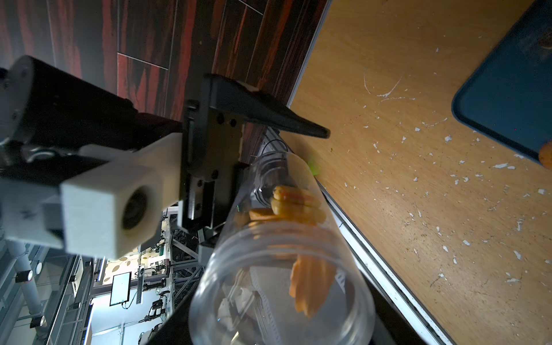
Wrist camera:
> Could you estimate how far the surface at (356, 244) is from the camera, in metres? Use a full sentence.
The surface at (356, 244) has a depth from the camera of 0.44m.
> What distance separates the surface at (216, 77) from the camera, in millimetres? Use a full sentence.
The depth of the surface at (216, 77) is 118mm.
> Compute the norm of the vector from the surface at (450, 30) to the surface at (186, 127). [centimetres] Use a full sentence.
A straight line from the surface at (450, 30) to the surface at (186, 127) would be 45cm long.
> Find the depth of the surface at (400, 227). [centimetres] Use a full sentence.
In this image, the depth of the surface at (400, 227) is roughly 37cm.
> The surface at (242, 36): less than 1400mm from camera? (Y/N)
Y
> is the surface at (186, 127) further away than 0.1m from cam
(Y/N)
Y
